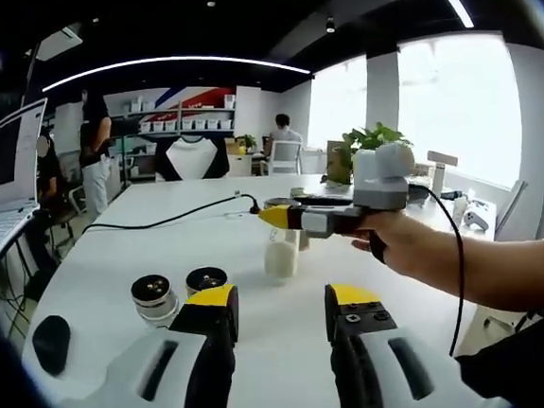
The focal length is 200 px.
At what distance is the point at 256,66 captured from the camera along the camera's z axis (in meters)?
4.009

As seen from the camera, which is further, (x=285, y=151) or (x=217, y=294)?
(x=285, y=151)

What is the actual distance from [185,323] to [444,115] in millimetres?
2729

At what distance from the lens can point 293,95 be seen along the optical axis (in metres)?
4.576

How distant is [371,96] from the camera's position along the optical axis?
2448 mm

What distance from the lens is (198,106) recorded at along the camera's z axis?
4.467 m

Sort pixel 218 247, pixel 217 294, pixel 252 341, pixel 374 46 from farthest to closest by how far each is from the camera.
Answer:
pixel 374 46
pixel 218 247
pixel 252 341
pixel 217 294

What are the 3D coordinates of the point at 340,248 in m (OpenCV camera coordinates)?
(0.149, 0.099, 0.414)

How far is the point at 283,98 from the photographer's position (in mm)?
5107

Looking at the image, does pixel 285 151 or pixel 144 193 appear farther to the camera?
pixel 285 151

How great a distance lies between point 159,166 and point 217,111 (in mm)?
4223

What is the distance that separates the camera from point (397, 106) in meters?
2.068

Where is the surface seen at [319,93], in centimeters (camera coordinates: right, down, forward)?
(98.7, -237.0, 370.9)

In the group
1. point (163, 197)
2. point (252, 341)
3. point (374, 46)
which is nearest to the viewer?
point (252, 341)

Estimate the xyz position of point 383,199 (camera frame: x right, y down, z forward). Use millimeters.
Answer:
(117, -4, 186)

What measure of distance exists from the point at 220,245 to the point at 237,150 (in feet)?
8.942

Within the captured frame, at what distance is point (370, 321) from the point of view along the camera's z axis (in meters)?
0.067

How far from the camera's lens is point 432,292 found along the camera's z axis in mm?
235

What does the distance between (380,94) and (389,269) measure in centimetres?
294.2

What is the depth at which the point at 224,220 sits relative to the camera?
543 mm

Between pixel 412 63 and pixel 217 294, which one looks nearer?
pixel 217 294

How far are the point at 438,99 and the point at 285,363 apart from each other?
2781 millimetres

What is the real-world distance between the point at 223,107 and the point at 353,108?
3.250m
